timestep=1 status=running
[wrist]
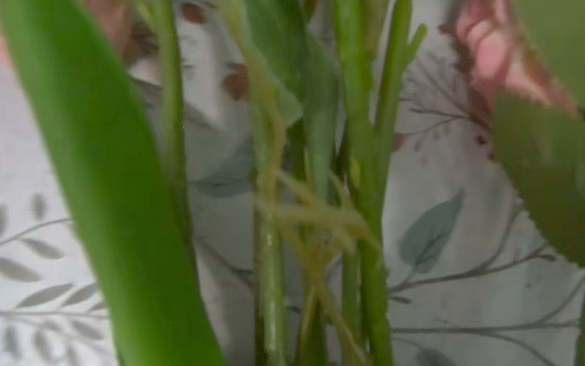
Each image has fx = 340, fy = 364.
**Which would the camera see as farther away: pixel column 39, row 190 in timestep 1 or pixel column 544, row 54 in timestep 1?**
pixel column 39, row 190 in timestep 1

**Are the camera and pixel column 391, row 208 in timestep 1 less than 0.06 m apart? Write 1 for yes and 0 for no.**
0

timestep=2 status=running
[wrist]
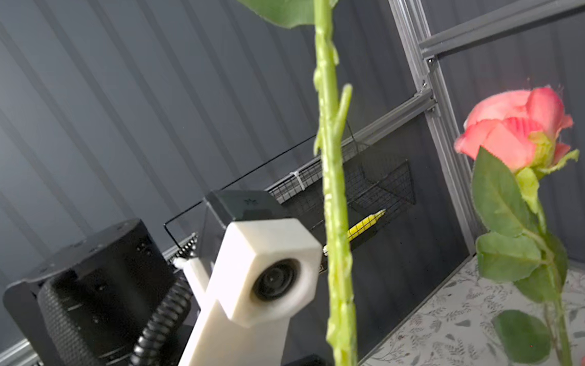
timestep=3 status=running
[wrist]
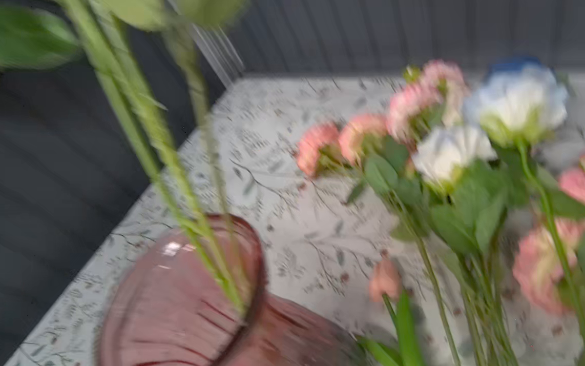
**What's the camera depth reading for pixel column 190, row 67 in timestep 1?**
roughly 0.114 m

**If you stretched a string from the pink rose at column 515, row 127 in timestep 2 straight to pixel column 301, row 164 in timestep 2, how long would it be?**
roughly 0.460 m

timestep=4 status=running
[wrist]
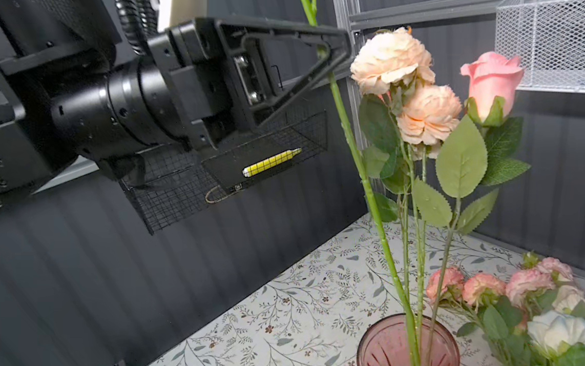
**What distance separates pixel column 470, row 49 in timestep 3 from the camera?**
roughly 0.515 m

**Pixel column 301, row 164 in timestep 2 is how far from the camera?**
roughly 0.660 m

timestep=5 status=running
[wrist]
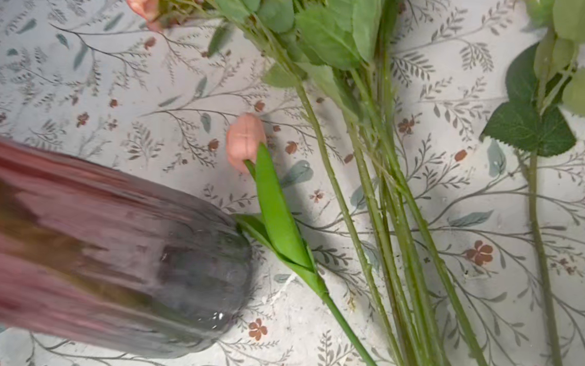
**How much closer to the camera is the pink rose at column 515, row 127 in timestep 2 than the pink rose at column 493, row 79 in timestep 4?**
0.060 m

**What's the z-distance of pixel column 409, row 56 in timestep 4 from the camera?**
roughly 0.300 m

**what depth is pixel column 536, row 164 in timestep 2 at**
roughly 0.217 m

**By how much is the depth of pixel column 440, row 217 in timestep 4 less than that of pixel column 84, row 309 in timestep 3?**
0.256 m

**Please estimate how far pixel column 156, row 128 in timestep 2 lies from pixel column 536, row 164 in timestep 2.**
roughly 0.524 m

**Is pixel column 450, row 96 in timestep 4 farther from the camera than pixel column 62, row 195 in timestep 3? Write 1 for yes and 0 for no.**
0

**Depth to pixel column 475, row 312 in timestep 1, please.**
roughly 0.105 m

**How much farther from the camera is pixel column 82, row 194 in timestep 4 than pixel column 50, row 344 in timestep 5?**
0.345 m

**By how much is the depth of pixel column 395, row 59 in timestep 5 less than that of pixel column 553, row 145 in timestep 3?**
0.075 m

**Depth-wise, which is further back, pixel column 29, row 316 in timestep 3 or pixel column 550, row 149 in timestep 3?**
pixel column 29, row 316 in timestep 3

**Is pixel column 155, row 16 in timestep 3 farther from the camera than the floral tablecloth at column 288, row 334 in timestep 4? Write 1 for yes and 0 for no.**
0

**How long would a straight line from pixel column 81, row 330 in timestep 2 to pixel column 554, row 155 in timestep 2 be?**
roughly 0.297 m

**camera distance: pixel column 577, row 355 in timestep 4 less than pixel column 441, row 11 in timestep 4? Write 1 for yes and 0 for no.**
1

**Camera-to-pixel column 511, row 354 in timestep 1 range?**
roughly 0.103 m

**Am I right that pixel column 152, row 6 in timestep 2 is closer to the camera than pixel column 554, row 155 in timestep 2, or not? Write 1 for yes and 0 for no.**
0

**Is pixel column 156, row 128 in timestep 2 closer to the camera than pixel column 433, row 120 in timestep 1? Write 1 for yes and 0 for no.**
0

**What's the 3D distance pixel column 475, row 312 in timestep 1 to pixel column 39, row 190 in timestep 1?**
roughly 0.135 m

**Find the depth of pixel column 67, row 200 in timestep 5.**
roughly 0.159 m

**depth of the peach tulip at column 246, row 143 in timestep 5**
roughly 0.277 m

